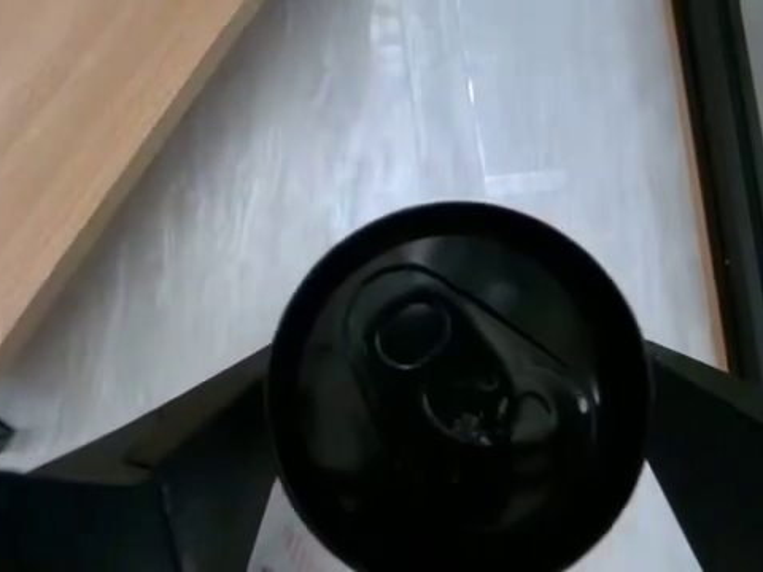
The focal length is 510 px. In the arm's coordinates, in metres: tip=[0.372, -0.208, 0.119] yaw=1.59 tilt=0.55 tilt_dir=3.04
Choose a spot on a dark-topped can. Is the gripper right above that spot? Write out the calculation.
Dark-topped can: pixel (455, 382)
Spot straight below the gripper: (454, 372)
Offset right in the picture ≈ -0.003 m
Offset up in the picture ≈ -0.002 m
Picture right, in the arm's axes = (cos(yaw), sin(yaw)) = (cos(1.59), sin(1.59)) = (-0.019, 1.000)
Picture up, in the arm's axes = (-sin(yaw), cos(yaw)) = (-1.000, -0.019)
Move = offset right * picture right + offset up * picture up = -0.003 * (-0.019, 1.000) + (-0.002) * (-1.000, -0.019) = (0.002, -0.003) m
Goal = tip + move = (0.372, -0.208) + (0.002, -0.003) = (0.374, -0.211) m
Length of the move = sqrt(0.002^2 + (-0.003)^2) = 0.004 m
Lined up (within 0.02 m)? 0.004 < 0.02, so yes
